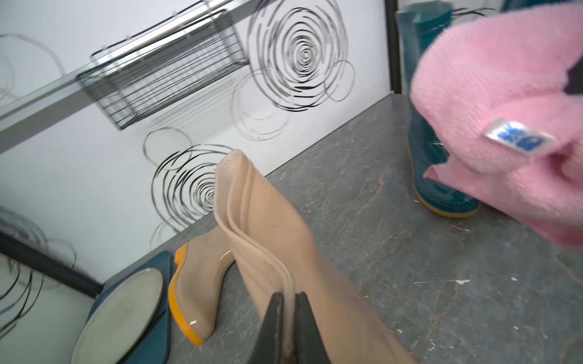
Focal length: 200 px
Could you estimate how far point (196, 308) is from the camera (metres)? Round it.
approximately 0.34 m
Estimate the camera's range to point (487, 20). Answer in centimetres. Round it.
approximately 15 cm
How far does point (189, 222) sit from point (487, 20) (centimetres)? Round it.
approximately 76 cm
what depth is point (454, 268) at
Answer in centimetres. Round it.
approximately 30 cm
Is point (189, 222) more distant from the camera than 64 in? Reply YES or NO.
NO
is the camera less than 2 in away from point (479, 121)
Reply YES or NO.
NO
